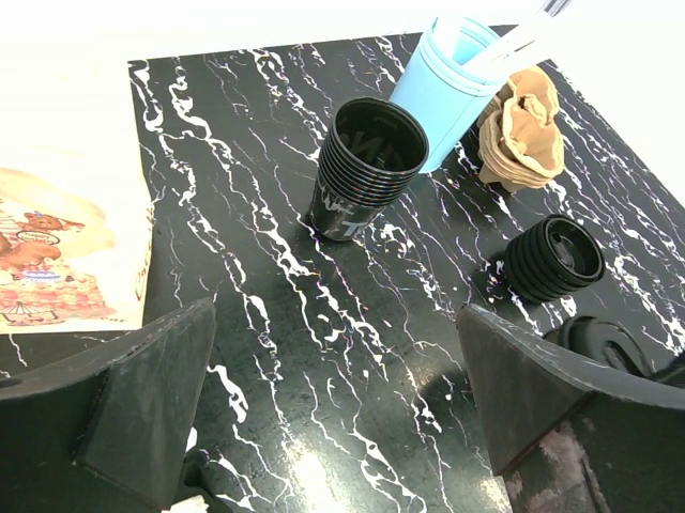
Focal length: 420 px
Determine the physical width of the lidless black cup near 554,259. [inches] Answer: 4.3in
